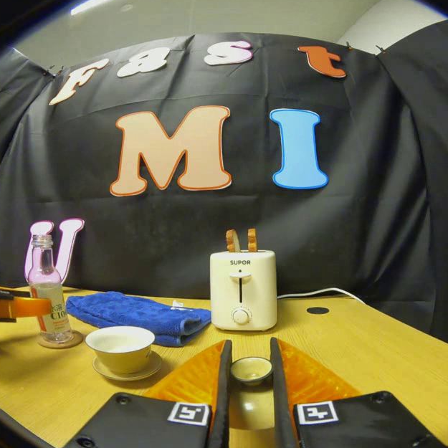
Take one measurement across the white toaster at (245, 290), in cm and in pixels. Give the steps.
Actual span ≈ 12.8 cm
Edge pixels: (210, 291), (276, 290)
Apparent span = √((276 - 210)² + (291 - 290)²) = 66 px
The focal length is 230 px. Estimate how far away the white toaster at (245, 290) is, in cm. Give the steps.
Distance = focal length · actual span / apparent span = 230 · 12.8 / 66 = 44.6 cm
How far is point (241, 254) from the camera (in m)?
0.43
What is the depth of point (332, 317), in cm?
48.0
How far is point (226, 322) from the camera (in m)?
0.43
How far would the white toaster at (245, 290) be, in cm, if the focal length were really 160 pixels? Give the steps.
Distance = focal length · actual span / apparent span = 160 · 12.8 / 66 = 31.0 cm
